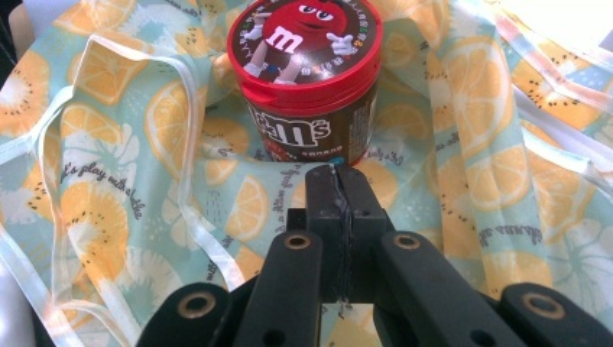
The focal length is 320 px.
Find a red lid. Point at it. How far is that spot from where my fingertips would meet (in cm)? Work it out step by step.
Where the fingertips would meet: at (330, 191), depth ≈ 11.2 cm
Red lid: at (305, 42), depth ≈ 12.1 cm
Ahead = object depth - fingertip depth = 12.1 - 11.2 = 0.9 cm
Right of the fingertips ≈ -0.9 cm
Down from the fingertips ≈ -5.7 cm
Distance = √(ahead² + right² + down²) = √(0.9² + (-0.9)² + (-5.7)²) = 5.8 cm
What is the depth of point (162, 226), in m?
0.140
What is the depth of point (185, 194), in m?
0.150
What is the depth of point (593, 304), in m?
0.122
